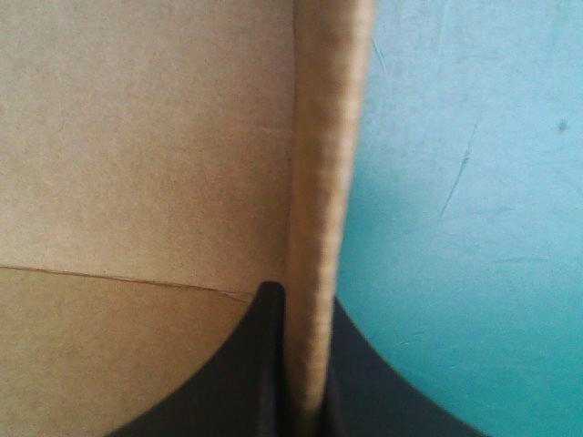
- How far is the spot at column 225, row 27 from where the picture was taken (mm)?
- 167 mm.
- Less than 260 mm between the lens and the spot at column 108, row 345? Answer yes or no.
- Yes.
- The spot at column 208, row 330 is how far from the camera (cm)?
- 17.4 cm.
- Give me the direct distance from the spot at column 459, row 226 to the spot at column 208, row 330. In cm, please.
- 10.8 cm.
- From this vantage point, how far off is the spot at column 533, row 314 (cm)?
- 18.7 cm.
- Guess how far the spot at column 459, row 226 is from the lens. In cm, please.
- 18.2 cm.
